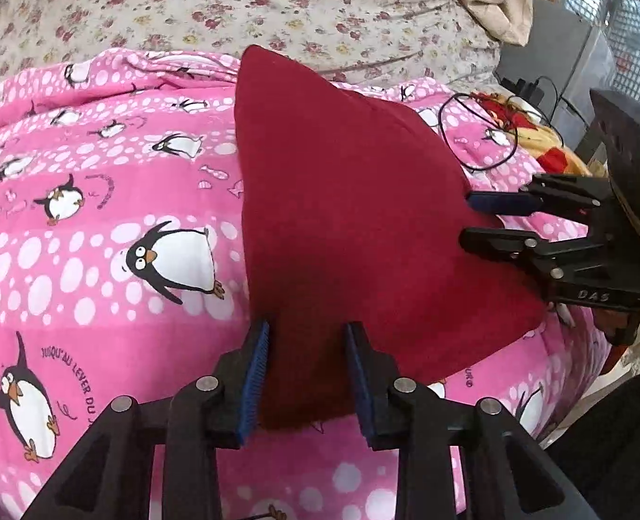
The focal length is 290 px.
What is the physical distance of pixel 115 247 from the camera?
0.130 meters

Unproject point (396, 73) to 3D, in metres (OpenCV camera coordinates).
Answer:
(0.147, -0.350, 0.453)

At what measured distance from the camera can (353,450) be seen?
0.104 meters

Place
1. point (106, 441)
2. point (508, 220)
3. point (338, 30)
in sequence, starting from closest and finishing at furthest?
1. point (106, 441)
2. point (508, 220)
3. point (338, 30)

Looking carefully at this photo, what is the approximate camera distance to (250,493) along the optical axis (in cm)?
8.3

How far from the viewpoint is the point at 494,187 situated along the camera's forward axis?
13.16 inches

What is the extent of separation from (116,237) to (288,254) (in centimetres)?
10.0

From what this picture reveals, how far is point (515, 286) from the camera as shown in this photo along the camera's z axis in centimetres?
15.9

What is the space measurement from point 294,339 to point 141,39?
1.543 feet

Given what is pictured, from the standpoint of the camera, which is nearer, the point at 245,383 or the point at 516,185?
the point at 245,383

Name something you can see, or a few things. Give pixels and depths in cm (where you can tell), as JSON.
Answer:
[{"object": "pink penguin blanket", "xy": [88, 241], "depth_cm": 12.8}, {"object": "black cable", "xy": [479, 138]}, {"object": "floral bedspread", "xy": [262, 1]}, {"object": "dark red small garment", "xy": [348, 222], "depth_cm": 14.8}]

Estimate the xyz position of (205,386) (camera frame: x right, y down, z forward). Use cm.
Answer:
(-3.2, 3.6, 7.2)

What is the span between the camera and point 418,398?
7.1 cm

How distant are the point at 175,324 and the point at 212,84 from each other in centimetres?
37.3

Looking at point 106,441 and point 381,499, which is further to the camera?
point 381,499

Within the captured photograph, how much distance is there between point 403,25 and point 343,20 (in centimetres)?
14.2

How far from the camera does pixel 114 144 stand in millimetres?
203

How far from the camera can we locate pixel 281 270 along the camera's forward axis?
130mm
